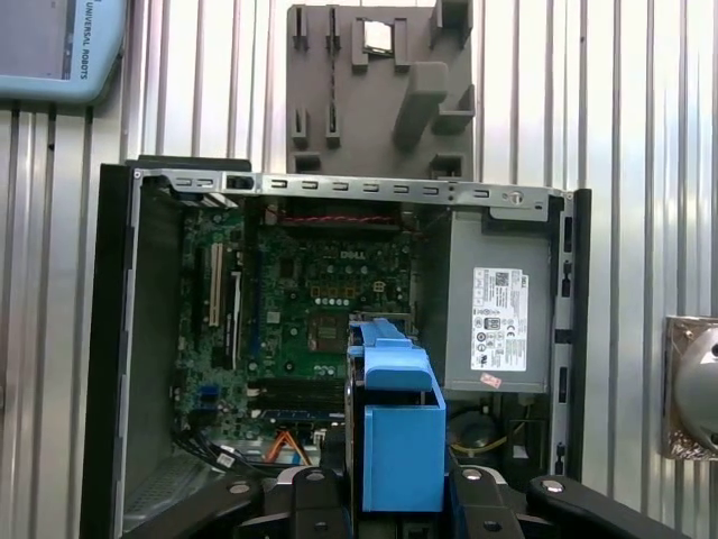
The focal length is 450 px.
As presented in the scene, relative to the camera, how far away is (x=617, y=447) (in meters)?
0.501

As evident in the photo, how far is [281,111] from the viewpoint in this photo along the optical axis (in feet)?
1.637

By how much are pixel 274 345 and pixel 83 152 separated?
30.4cm

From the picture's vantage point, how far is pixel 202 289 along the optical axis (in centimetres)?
46.8

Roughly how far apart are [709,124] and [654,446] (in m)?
0.379

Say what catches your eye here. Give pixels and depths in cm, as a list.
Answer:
- motherboard [320,303]: 47.4 cm
- power supply [495,320]: 33.8 cm

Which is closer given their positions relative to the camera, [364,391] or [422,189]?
[364,391]

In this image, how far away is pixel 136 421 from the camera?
345 mm

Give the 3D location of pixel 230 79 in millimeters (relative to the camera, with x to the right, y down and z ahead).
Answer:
(-142, -220, 499)

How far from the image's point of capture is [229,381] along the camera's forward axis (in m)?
0.469

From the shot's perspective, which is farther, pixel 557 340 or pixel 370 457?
pixel 557 340

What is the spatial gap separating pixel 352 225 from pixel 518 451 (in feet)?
0.704

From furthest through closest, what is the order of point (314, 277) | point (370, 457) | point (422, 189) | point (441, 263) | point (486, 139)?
point (486, 139)
point (314, 277)
point (441, 263)
point (422, 189)
point (370, 457)

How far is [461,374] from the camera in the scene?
336 millimetres

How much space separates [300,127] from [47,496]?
486 millimetres

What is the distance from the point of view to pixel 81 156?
0.491 m

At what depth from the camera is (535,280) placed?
1.113ft

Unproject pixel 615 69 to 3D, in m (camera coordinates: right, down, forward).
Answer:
(0.302, -0.240, 0.514)
